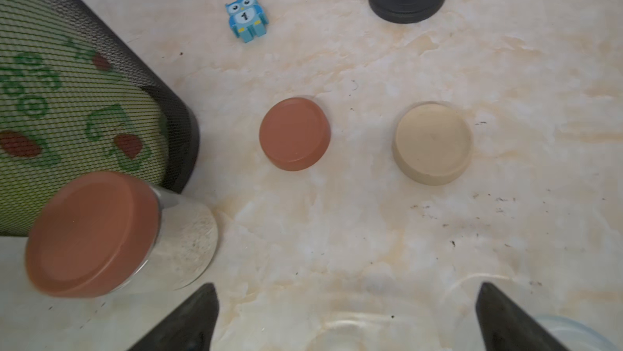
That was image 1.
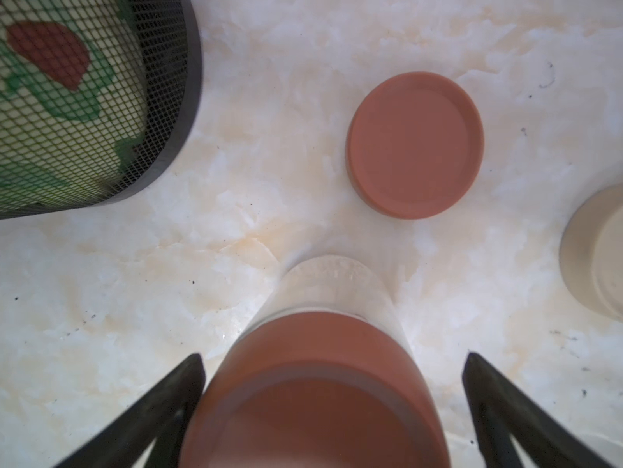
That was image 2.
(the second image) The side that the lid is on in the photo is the right.
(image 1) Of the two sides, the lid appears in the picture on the left.
